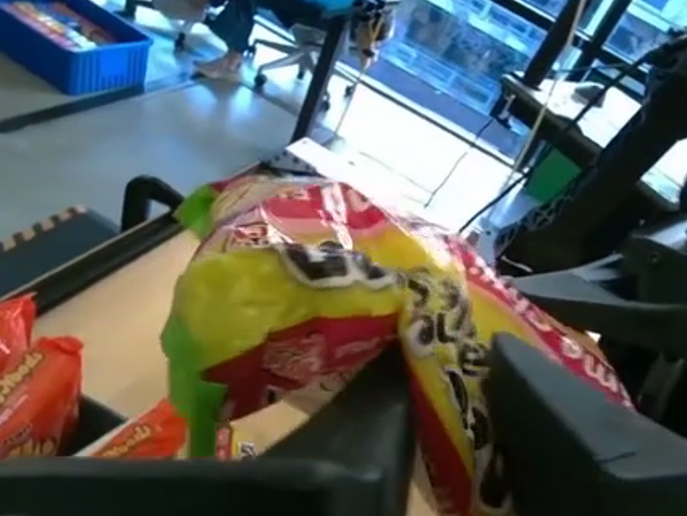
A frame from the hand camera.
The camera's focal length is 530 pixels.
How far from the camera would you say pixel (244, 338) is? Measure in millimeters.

It's about 88 mm away.

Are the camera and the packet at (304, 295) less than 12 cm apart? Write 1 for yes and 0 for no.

1

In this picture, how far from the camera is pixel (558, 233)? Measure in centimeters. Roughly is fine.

Around 57 cm.

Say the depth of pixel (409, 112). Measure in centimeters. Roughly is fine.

Around 331 cm.

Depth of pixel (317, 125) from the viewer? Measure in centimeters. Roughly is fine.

It's about 273 cm away.

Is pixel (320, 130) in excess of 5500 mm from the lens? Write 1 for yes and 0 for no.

0

